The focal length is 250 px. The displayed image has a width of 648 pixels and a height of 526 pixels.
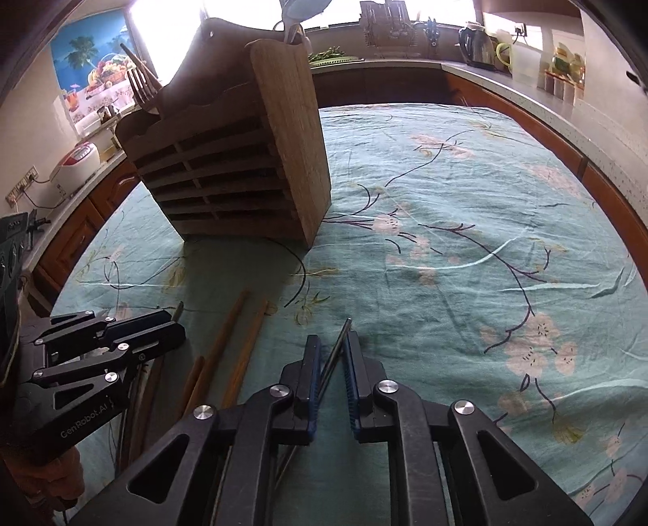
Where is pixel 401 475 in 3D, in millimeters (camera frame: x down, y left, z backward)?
(42, -15, -39)

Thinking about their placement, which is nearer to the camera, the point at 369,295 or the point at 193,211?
the point at 369,295

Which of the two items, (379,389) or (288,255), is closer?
(379,389)

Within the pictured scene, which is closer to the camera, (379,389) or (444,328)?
(379,389)

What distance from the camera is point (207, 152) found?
0.388ft

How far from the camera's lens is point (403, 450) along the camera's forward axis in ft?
0.148

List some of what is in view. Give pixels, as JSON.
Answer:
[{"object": "metal chopstick", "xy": [338, 348]}]

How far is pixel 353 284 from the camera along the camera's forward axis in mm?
141

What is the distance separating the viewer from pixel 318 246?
0.164 meters

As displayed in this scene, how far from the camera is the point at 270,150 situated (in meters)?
0.110

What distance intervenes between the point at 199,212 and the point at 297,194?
0.084 m

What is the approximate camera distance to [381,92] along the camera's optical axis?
0.835 metres

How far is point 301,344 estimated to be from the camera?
12.4 centimetres

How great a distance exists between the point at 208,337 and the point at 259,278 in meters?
0.050

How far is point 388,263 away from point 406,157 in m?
0.141

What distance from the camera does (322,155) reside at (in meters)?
0.160

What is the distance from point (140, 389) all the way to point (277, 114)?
0.607 feet

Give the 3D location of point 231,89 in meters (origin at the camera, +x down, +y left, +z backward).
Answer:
(-0.088, 0.046, -0.085)
